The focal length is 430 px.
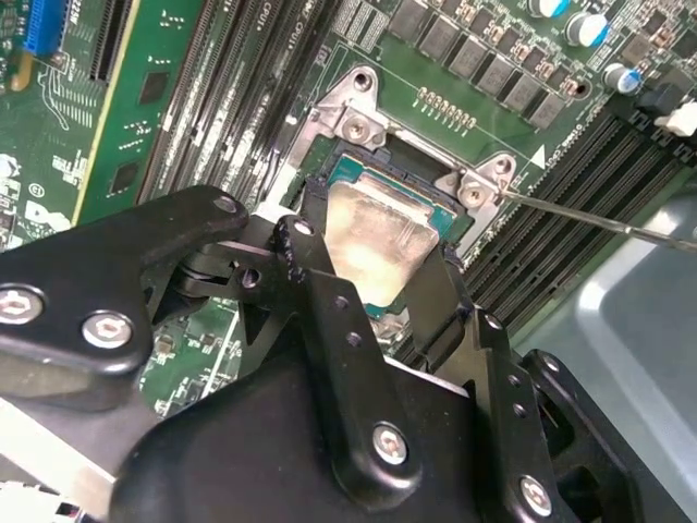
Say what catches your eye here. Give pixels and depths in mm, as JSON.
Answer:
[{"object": "thin metal lever rod", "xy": [597, 220], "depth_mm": 110}]

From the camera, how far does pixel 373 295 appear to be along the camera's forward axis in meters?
0.159

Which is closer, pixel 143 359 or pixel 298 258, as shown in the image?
pixel 143 359

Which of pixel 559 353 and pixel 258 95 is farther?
pixel 559 353

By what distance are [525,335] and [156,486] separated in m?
0.172

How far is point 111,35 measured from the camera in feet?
0.389

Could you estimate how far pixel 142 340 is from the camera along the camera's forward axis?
6.2 centimetres

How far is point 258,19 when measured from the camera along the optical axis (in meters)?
0.122

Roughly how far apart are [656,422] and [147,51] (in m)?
0.180

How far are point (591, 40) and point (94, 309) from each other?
13.8cm

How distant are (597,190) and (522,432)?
4.21 inches

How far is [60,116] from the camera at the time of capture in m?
0.137

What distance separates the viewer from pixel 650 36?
12.7 centimetres

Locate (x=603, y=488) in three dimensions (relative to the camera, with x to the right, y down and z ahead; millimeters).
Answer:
(52, 47, 87)

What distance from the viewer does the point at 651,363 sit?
5.61 inches

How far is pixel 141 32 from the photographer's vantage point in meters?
0.099

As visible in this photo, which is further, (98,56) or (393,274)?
(393,274)

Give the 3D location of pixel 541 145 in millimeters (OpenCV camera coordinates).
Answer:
(66, -38, 144)
